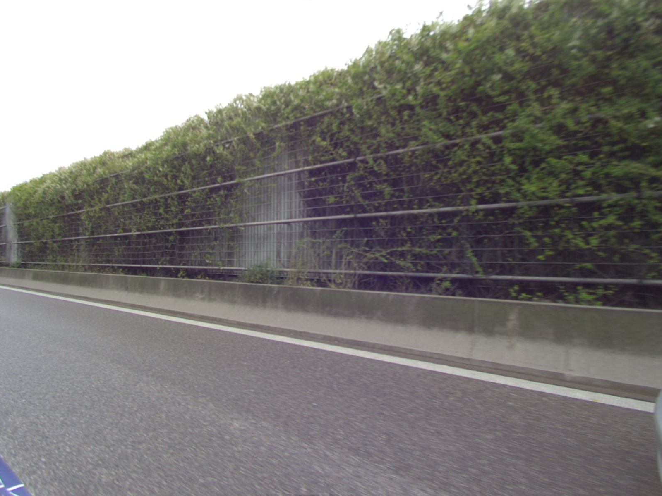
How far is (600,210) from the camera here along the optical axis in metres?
5.41

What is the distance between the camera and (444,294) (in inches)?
256

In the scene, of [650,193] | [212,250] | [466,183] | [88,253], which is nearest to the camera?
[650,193]

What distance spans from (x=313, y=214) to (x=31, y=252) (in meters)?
18.0

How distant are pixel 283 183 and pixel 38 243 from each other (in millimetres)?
15324

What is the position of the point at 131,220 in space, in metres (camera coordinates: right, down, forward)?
(-6.38, -0.85, 12.89)

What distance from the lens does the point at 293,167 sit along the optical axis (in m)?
8.91

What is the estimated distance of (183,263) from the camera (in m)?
11.2

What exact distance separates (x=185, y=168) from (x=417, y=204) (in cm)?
650

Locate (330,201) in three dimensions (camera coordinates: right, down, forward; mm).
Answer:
(-21, -874, 7909)

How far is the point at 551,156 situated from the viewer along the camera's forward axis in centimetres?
550

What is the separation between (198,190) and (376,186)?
5.33 meters

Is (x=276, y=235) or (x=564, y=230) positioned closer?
(x=564, y=230)

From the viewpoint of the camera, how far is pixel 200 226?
10747 millimetres

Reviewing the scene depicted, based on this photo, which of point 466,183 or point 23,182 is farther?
point 23,182

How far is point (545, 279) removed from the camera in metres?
5.57

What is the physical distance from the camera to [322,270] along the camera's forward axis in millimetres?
7890

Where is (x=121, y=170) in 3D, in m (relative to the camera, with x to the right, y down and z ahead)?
(-7.08, -2.54, 13.59)

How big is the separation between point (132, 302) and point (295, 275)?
5743mm

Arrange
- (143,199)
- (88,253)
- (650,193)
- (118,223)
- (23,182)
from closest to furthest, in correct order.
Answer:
(650,193) < (143,199) < (118,223) < (88,253) < (23,182)

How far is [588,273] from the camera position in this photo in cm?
510

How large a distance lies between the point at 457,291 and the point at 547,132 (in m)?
2.43

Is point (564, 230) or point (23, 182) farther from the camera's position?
point (23, 182)
